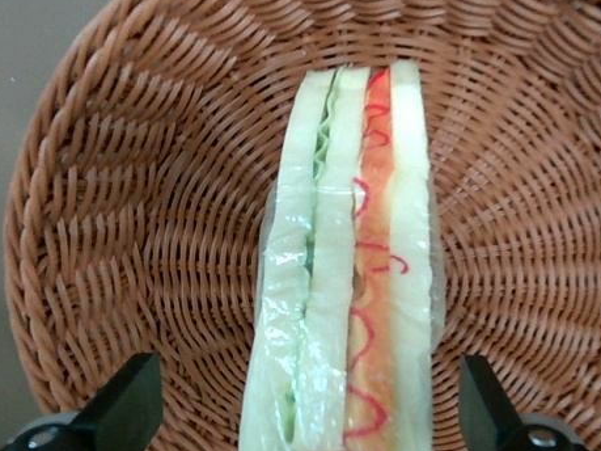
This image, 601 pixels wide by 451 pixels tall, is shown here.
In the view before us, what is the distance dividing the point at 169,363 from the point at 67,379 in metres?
0.05

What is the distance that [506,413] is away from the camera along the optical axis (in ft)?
0.37

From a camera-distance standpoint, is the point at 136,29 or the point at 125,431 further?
the point at 136,29

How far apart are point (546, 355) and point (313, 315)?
14.7cm

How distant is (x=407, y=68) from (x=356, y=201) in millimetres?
66

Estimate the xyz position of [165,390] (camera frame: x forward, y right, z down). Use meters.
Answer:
(0.253, -0.064, 0.078)

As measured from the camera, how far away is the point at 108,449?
0.406 feet

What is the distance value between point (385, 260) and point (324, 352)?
0.03m

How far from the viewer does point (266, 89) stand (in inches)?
8.77

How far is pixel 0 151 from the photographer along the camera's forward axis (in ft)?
0.84

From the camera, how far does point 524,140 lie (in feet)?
0.68

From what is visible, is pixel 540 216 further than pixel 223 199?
No

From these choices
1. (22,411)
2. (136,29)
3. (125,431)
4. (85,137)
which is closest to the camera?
(125,431)

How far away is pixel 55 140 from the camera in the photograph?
194 millimetres

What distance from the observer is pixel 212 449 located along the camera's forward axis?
0.834ft

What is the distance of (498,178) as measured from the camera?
215mm

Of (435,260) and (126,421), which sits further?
(435,260)

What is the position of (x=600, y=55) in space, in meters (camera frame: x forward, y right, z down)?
(0.175, 0.111, -0.063)

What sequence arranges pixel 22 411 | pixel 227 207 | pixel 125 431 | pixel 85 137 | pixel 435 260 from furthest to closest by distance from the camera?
pixel 22 411 → pixel 227 207 → pixel 85 137 → pixel 435 260 → pixel 125 431

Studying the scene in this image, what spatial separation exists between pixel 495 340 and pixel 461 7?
148 millimetres

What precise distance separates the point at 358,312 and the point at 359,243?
22 mm

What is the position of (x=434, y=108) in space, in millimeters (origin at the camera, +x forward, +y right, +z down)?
(212, 58, -51)

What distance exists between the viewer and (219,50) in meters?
0.21
